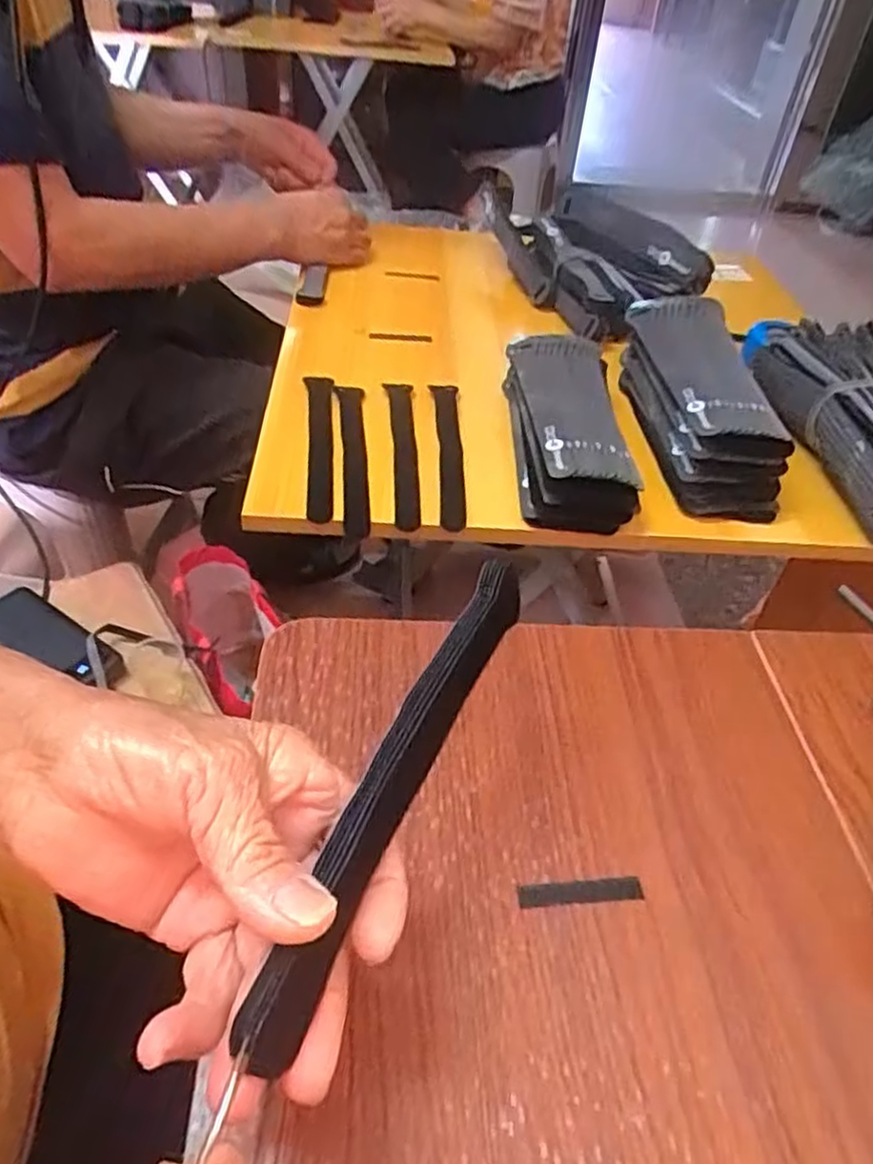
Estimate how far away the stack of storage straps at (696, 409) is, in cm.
61.9
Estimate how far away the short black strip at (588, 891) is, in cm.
32.0
